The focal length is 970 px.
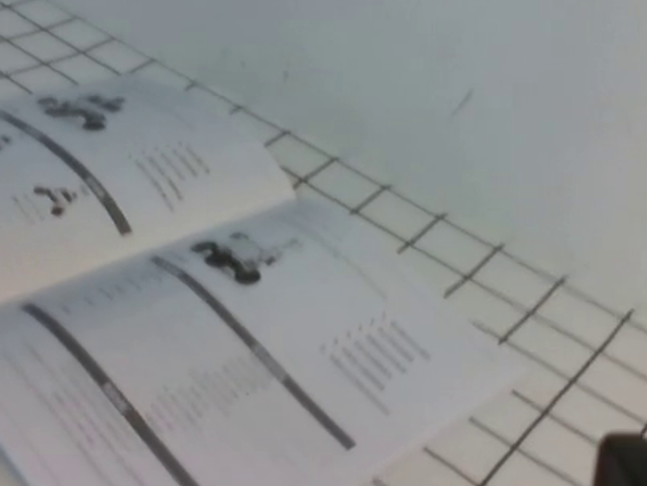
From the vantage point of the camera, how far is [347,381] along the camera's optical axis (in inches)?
21.03

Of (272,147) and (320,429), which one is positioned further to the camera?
(272,147)

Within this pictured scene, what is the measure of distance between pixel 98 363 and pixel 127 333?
0.089 feet

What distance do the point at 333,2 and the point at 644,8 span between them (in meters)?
0.22

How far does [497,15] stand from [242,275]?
0.731 feet

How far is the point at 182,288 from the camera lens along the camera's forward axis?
559mm

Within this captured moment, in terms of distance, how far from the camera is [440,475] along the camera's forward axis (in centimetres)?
49.9

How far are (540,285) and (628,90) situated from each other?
0.14 metres

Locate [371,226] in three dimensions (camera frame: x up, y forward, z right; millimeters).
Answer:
(11, 654, 32)

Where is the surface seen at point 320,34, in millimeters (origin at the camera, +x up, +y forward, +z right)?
(149, 694, -2)

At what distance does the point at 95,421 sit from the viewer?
476 millimetres

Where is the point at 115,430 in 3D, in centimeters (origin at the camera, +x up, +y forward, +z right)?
(-9.3, 47.4, -10.2)

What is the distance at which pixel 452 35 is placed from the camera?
2.056 feet

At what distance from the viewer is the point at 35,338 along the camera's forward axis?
506 millimetres

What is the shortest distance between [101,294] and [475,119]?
27.2cm

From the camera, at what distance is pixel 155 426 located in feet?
1.58

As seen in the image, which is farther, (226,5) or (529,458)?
(226,5)

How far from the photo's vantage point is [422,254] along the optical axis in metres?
0.64

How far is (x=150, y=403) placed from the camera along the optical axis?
49.1 cm

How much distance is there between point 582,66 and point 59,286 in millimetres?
330
